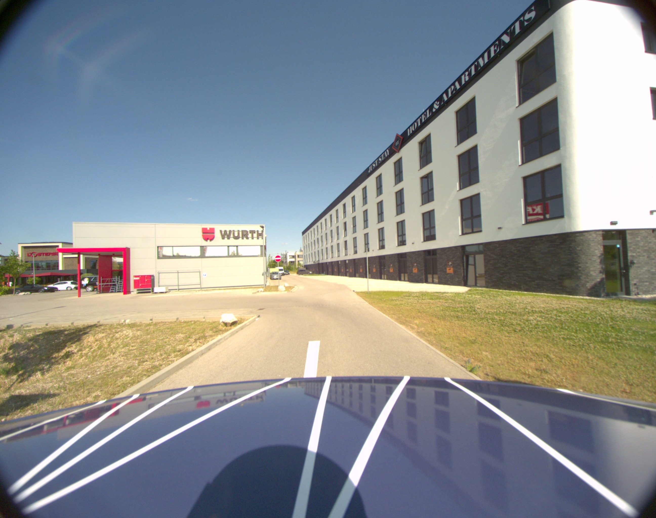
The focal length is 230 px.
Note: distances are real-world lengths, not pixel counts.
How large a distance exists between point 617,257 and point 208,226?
28.5 m

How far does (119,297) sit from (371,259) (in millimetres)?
25777

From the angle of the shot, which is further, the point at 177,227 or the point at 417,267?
the point at 177,227

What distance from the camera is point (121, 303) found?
52.2 feet

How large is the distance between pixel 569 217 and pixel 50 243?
257 ft

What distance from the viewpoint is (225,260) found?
78.0 feet

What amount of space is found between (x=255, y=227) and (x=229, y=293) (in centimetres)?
832

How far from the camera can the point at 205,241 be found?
2334cm

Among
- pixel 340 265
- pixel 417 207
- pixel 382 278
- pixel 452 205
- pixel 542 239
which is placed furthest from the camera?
pixel 340 265

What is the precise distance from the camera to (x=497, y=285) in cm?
1362

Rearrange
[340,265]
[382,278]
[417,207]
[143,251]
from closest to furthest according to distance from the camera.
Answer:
[417,207]
[143,251]
[382,278]
[340,265]

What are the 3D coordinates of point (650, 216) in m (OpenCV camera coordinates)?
(14.08, -1.99, 10.10)

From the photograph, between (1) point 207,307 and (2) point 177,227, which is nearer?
(1) point 207,307

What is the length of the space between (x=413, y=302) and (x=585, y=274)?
728cm

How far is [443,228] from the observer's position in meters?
17.6

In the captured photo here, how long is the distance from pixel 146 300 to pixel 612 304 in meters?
25.7

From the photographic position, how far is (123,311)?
12967 mm

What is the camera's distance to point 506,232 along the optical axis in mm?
13057

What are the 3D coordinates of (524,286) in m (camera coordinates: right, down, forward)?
(10.36, 1.34, 12.22)

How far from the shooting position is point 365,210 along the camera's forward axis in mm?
31110

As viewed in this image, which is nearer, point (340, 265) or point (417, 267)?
point (417, 267)

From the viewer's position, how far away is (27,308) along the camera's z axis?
1551 centimetres

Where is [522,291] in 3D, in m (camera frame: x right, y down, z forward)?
(10.33, 1.60, 12.34)
